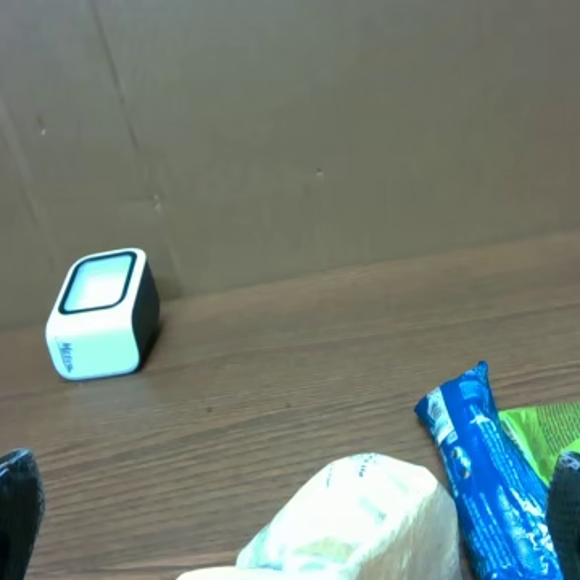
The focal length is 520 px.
* **fingertip distance (the shiny blue plastic packet) (m):** 0.206
